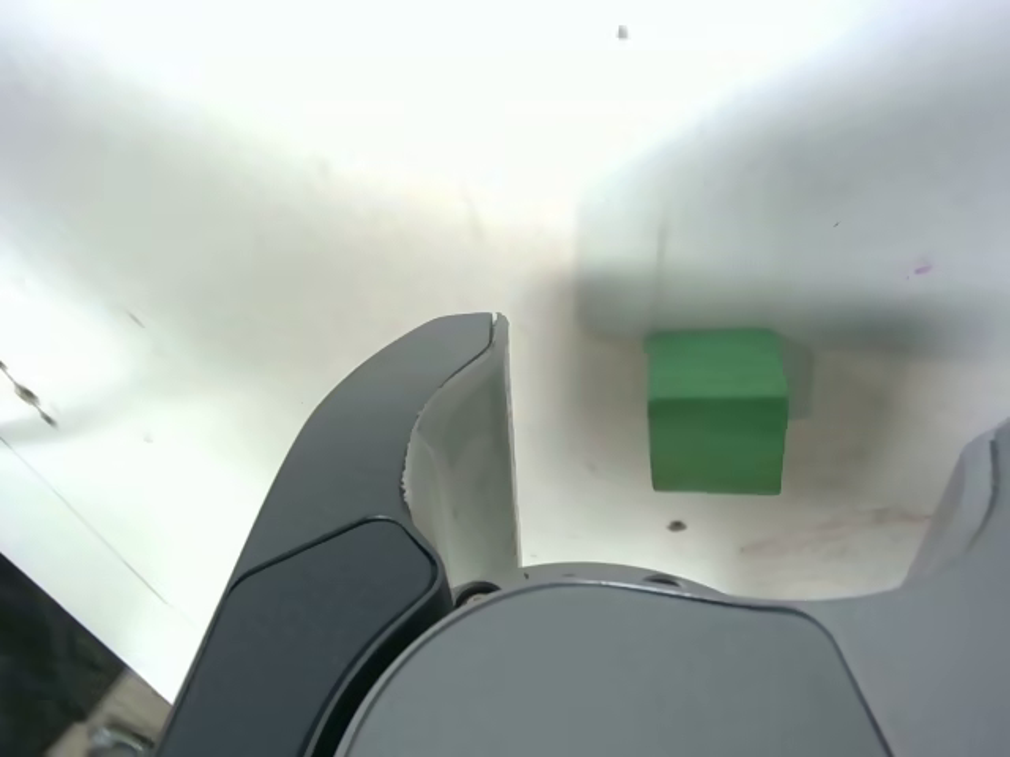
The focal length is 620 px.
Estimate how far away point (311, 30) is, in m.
0.183
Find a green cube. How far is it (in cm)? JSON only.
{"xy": [717, 382], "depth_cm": 18.4}
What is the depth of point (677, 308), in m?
0.209
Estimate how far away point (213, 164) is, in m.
0.217
